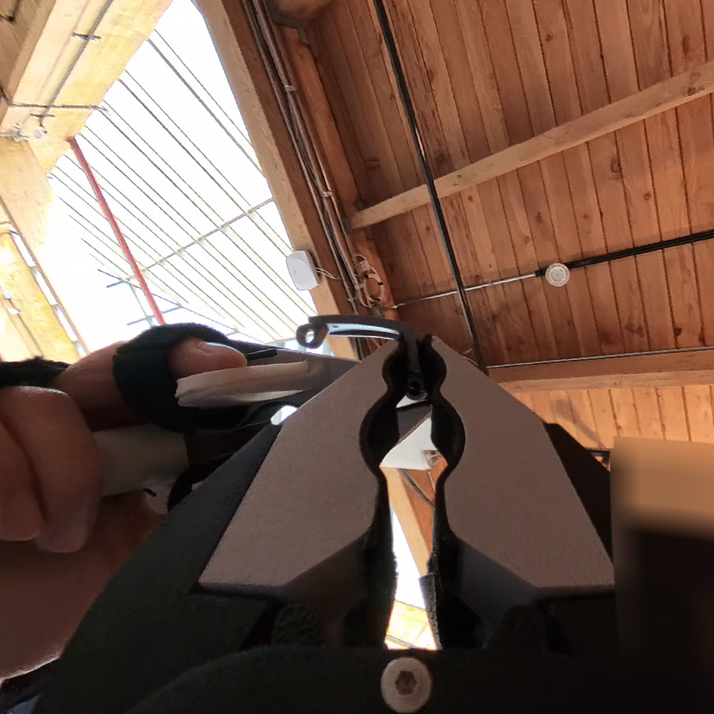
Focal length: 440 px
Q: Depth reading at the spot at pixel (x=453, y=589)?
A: Its depth is about 0.071 m.
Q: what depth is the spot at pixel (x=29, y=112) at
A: It's about 5.701 m away.
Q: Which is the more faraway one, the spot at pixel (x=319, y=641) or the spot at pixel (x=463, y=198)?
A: the spot at pixel (x=463, y=198)
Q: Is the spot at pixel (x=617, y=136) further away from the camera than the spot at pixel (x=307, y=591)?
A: Yes
